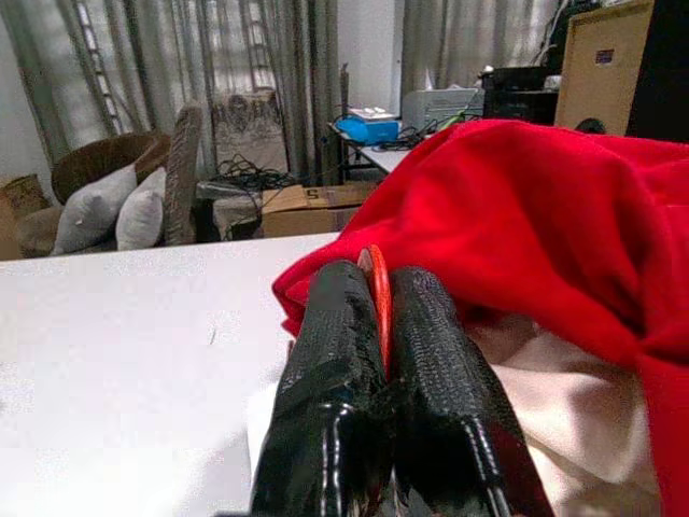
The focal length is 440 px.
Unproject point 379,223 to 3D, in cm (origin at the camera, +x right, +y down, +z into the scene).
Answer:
(1.9, -1.6, 23.5)

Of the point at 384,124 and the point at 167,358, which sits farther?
the point at 384,124

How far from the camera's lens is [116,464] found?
0.300 meters

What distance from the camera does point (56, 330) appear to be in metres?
0.458

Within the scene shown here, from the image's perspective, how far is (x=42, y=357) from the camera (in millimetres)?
416

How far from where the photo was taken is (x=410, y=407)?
0.060 meters

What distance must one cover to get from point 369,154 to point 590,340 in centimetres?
115.9

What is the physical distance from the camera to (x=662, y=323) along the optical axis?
0.147 m

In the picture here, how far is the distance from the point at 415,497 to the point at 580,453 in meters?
0.134

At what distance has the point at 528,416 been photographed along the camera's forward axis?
0.174 metres

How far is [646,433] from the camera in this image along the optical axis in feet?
0.511

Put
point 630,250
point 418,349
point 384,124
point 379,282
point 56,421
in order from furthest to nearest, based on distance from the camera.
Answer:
point 384,124 > point 56,421 > point 630,250 > point 379,282 > point 418,349

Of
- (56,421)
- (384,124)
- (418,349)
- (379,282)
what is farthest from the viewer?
(384,124)

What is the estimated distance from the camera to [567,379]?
17.6 centimetres

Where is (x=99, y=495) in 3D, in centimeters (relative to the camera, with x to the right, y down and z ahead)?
(-15.9, 15.7, 27.9)

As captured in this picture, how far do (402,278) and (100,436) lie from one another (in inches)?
13.14

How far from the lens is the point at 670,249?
15.4 cm

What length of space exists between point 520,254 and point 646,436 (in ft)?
0.257

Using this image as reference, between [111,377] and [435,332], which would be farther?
[111,377]

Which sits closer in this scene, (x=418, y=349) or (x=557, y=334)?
(x=418, y=349)

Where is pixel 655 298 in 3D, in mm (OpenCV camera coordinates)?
(110, 16, 152)

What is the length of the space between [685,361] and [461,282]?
2.97 inches

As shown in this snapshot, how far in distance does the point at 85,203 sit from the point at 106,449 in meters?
1.087
